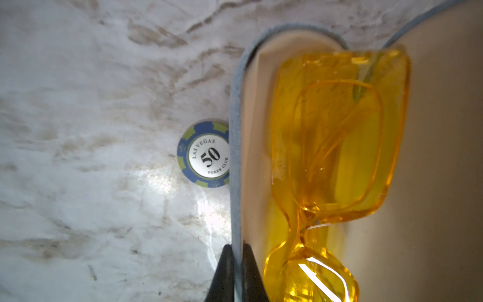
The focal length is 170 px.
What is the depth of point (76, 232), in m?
0.12
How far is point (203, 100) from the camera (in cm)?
9.8
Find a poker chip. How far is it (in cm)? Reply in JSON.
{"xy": [203, 148], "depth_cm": 10.5}
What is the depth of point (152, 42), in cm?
8.7
